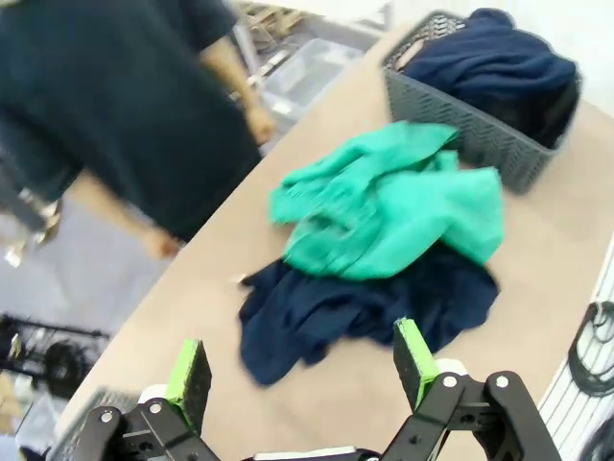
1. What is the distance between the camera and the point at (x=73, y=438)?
363 mm.
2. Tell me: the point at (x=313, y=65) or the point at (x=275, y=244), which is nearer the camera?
The point at (x=275, y=244).
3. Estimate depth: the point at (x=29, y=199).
1792 mm.
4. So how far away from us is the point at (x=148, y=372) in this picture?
500 mm.
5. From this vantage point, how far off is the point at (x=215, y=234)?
575 mm.
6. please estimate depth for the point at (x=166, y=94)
556 mm.
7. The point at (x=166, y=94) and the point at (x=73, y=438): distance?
590 mm.
